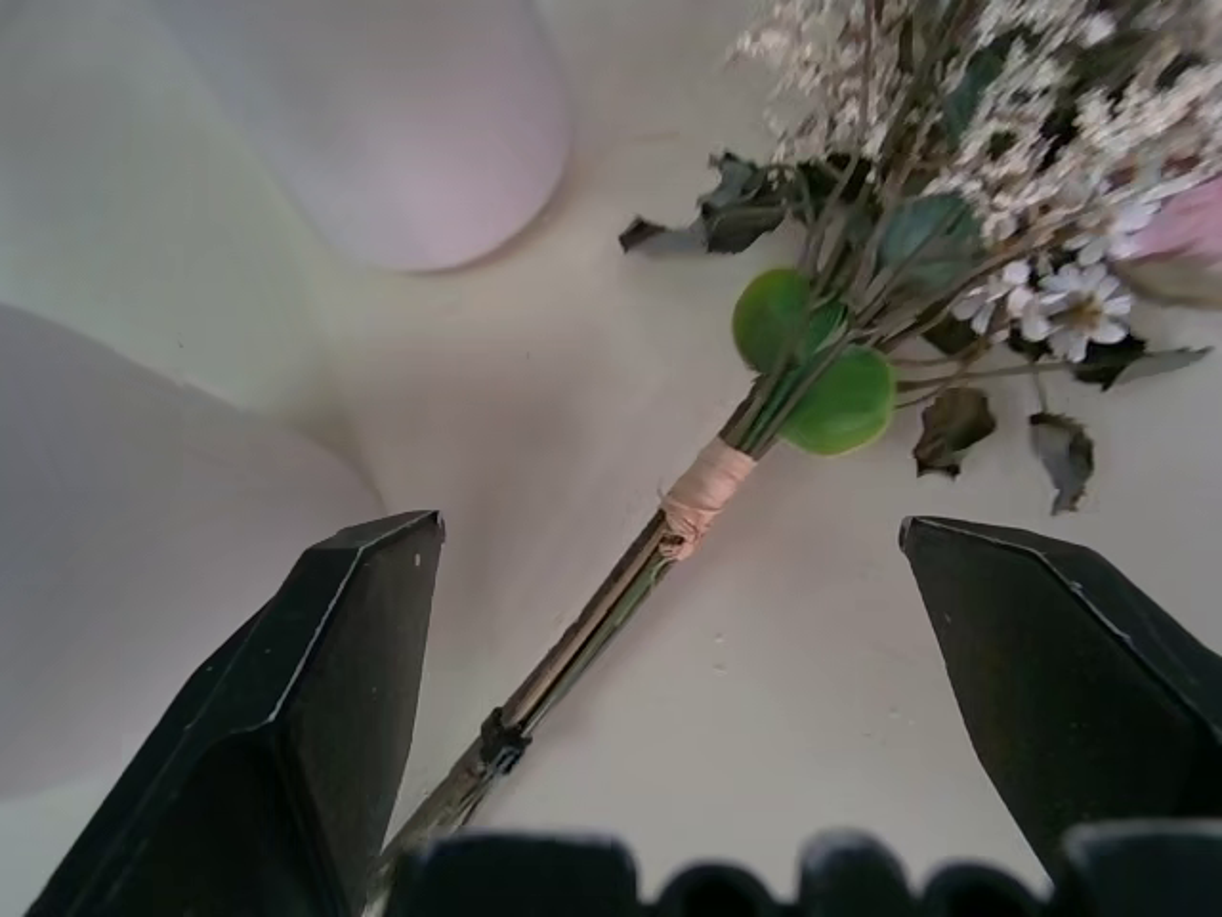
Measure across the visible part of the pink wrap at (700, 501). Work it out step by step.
Physical size: about 1.1 cm
Edge pixels: (676, 483), (716, 513)
Size in the image = sqrt((716 - 676)^2 + (513 - 483)^2) = 50 px
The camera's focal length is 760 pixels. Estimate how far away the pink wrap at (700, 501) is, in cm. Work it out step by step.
Distance = focal length * physical size / size in the image = 760 * 1.1 / 50 = 16.7 cm
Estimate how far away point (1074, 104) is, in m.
0.152
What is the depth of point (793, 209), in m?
0.183
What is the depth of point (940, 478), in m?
0.184
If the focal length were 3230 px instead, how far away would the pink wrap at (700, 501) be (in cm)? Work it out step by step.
Distance = focal length * physical size / size in the image = 3230 * 1.1 / 50 = 71.1 cm
